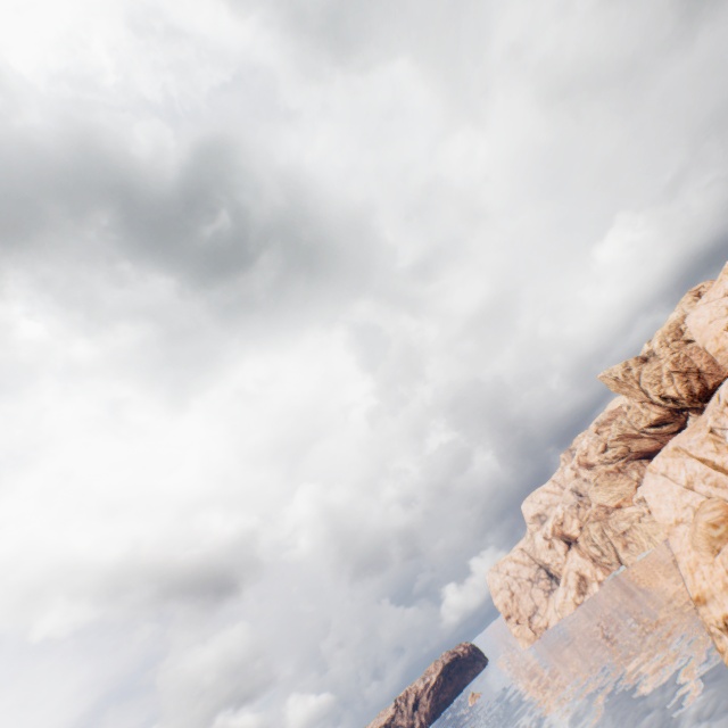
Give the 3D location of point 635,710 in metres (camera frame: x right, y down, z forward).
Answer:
(37.08, 47.34, 49.75)

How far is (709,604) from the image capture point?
37.6 meters

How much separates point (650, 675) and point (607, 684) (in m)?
11.6

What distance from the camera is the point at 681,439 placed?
39.4m

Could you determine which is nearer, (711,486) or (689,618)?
(711,486)

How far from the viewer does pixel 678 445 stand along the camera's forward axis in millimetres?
39719

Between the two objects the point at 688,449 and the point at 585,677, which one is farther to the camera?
the point at 585,677

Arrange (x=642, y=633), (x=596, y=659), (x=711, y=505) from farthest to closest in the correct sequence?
(x=596, y=659) → (x=642, y=633) → (x=711, y=505)

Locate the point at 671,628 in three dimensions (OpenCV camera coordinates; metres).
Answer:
(52.17, 44.84, 61.72)

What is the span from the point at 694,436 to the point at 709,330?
514 inches

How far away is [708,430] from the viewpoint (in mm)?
36031

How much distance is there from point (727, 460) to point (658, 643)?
158ft

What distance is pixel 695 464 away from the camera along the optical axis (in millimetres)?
39000

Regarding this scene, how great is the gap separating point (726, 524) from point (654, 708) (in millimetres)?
30333

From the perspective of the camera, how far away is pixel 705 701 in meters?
40.8

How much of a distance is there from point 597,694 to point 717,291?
2670 inches

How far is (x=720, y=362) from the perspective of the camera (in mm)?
37719

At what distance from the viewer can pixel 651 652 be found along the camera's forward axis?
60.2 m

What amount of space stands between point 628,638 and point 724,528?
54.7m

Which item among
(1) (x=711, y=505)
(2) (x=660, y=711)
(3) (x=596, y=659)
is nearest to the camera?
(1) (x=711, y=505)

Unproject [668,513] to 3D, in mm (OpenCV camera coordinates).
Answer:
(35344, 17375, 42281)

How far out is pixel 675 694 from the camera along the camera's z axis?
4606 centimetres

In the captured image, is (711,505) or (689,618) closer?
(711,505)
